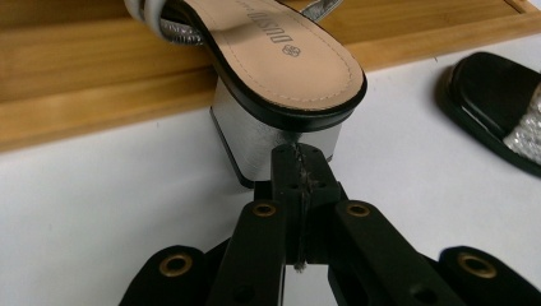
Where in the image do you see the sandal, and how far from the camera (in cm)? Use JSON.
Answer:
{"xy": [281, 83], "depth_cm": 9.2}

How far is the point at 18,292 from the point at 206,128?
0.332 ft

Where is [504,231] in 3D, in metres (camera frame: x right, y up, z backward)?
(0.130, -0.043, -0.152)

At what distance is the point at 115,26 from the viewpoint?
17.3 centimetres

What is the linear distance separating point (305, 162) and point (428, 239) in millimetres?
98

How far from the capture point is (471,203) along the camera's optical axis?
158 millimetres

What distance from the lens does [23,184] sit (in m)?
0.122

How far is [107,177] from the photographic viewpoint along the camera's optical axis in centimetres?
13.0

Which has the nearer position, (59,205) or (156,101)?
(59,205)

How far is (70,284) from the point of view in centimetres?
10.7

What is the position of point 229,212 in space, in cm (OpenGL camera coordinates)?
(-2.0, -2.8, -13.2)

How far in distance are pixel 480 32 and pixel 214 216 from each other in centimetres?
26.6

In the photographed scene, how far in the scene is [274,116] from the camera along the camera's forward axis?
0.087m

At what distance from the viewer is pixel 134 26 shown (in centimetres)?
17.6

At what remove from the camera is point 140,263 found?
4.53 inches

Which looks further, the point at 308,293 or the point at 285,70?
the point at 308,293

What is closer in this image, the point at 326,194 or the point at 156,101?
the point at 326,194

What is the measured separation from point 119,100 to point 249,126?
0.268ft
